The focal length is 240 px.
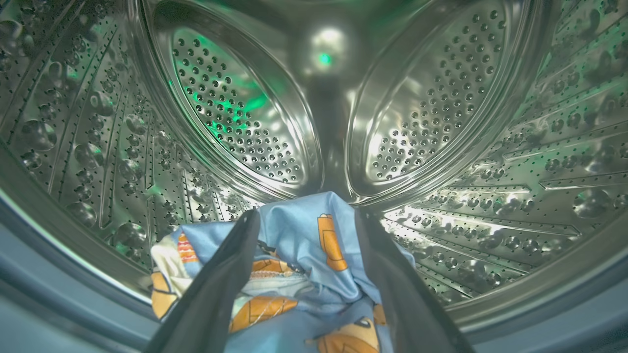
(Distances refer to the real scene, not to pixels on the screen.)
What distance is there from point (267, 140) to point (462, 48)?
0.299 meters

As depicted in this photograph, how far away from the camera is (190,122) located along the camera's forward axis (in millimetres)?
373

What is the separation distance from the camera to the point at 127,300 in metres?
0.136

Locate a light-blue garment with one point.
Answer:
[314, 245]

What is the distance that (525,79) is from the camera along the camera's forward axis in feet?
0.911

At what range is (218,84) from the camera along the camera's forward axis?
1.161 ft

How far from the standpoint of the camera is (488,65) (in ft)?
0.981

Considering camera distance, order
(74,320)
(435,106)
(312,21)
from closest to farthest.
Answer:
(74,320), (312,21), (435,106)

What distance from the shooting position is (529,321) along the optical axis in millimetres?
116

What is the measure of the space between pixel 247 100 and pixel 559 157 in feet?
1.240

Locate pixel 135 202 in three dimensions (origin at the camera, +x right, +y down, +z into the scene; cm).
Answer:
(-20.3, 3.8, 27.0)

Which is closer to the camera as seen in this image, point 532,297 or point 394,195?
point 532,297

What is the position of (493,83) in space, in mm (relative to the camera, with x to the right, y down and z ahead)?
(238, -113, 306)

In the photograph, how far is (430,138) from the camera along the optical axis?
14.07 inches

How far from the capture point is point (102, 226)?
0.758ft

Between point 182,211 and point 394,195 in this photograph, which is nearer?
point 182,211

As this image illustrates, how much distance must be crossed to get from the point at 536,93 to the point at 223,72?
1.301 feet

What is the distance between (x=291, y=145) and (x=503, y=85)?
0.991ft
